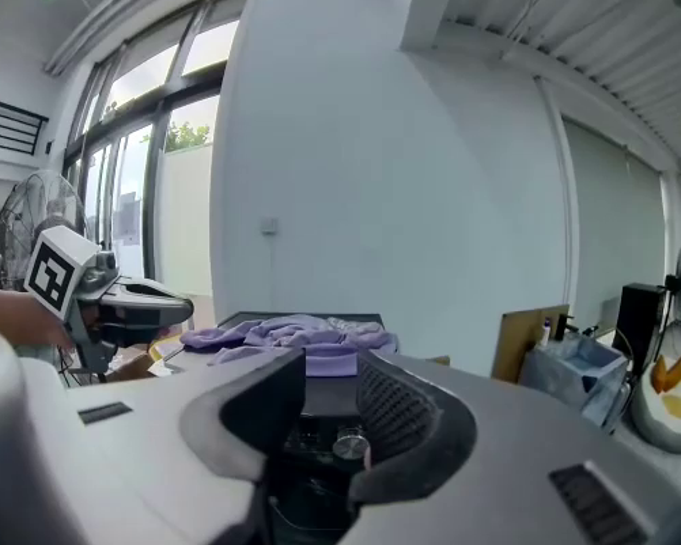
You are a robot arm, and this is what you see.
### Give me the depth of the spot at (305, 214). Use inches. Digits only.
39.6

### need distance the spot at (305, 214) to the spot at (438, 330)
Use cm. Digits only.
95.9

